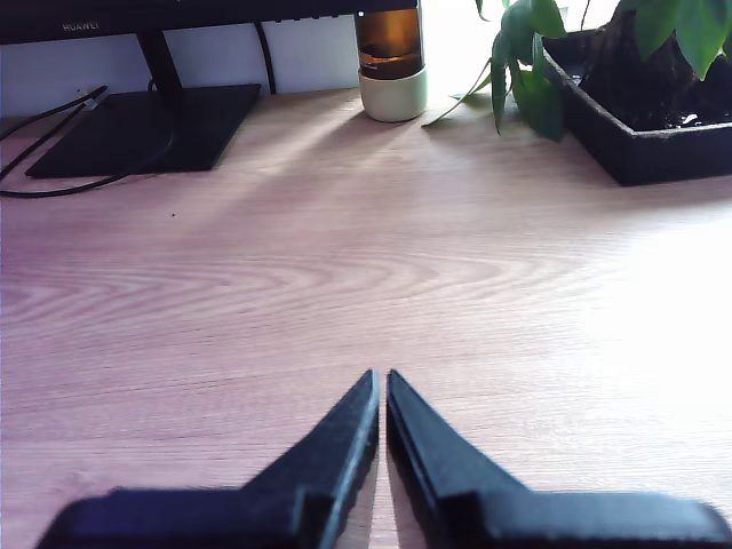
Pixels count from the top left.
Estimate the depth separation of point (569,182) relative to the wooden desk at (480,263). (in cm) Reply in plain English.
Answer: 6.0 centimetres.
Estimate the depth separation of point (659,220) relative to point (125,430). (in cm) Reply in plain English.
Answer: 8.4 centimetres.
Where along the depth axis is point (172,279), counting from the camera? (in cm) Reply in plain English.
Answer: Maybe 34.3 centimetres.
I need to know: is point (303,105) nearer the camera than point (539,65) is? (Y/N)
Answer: N
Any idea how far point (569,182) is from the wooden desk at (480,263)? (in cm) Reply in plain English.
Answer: That's roughly 11.6 centimetres.
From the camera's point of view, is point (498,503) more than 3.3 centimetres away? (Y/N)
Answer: Y
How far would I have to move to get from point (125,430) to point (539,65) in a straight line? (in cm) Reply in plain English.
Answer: I get 40.5 centimetres.
